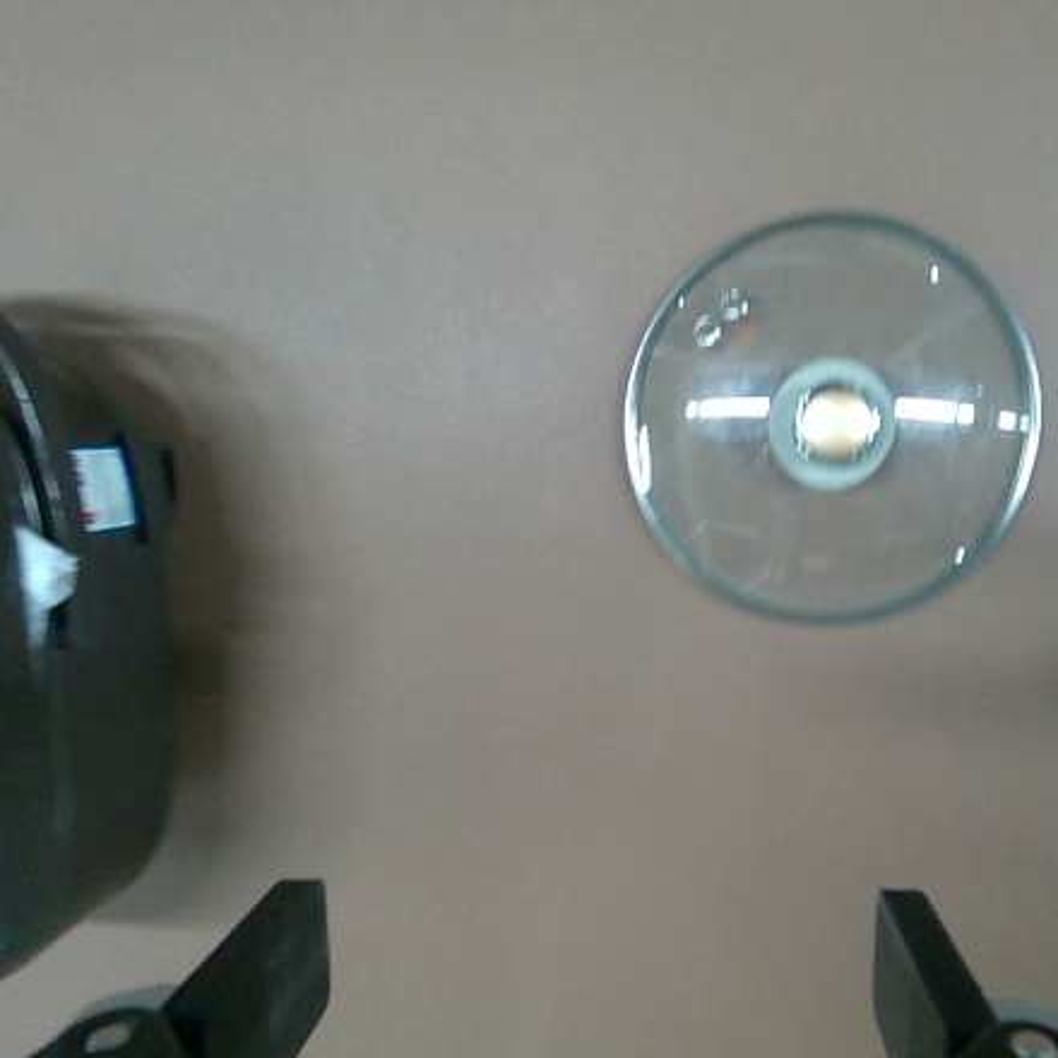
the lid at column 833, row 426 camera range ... 21.7 inches
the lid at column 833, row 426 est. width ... 9.5 inches
